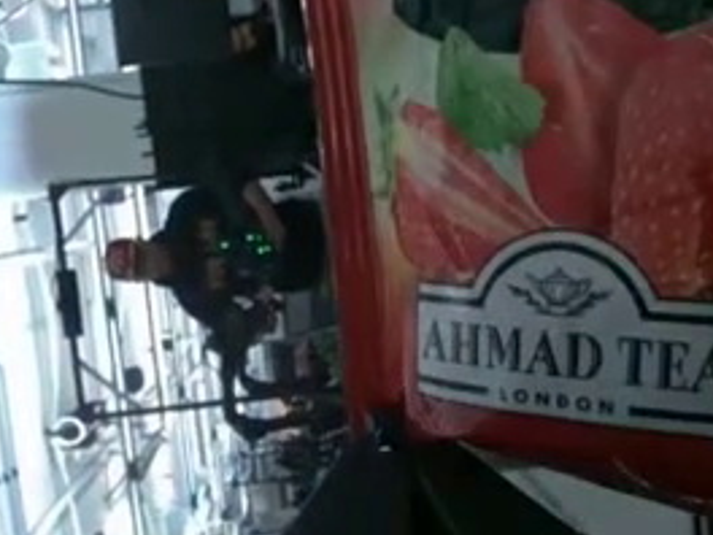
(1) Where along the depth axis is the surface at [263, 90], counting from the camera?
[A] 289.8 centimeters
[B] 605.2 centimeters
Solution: A
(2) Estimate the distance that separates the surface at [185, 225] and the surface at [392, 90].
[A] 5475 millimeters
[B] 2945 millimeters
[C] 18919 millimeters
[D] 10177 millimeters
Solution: B
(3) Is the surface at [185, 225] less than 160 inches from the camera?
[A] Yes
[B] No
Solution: A
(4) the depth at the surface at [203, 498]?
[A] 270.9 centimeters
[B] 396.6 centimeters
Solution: B
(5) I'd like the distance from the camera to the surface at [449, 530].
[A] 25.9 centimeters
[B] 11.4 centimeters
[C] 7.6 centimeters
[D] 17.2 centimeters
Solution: C
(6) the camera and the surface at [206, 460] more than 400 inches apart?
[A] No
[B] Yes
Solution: A
